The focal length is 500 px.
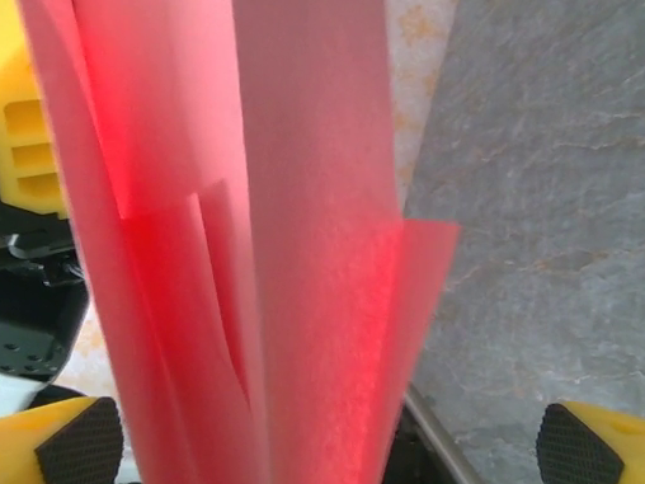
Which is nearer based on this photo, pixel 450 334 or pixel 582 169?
pixel 582 169

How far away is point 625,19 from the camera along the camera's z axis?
35.6cm

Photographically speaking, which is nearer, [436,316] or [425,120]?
[436,316]

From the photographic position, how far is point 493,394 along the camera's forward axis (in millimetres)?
425

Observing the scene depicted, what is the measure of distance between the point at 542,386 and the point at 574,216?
13.0 cm

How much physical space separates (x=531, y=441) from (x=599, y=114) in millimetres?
249

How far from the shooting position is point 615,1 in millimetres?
369

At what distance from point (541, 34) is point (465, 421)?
0.368 meters

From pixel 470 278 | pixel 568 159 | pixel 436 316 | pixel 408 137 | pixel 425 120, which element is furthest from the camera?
pixel 408 137

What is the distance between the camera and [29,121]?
0.109 m

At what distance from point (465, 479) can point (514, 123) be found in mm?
333

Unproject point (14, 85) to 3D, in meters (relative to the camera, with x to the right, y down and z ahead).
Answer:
(-0.064, -0.032, 0.102)

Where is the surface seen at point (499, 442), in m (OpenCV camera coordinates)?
(0.145, 0.164, 0.405)

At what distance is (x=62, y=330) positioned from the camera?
0.263 metres

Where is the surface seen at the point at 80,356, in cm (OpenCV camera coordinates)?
(-30.7, 14.5, 63.2)

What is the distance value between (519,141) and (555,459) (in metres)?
0.420

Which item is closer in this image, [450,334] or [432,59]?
[450,334]

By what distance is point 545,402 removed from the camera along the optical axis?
0.363 m

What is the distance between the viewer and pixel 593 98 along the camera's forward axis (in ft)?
1.225

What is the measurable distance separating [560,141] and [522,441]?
0.240 m

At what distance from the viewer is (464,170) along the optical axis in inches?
21.93

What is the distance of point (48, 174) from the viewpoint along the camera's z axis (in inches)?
4.83

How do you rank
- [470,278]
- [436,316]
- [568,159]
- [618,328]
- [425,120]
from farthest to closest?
[425,120]
[436,316]
[470,278]
[568,159]
[618,328]
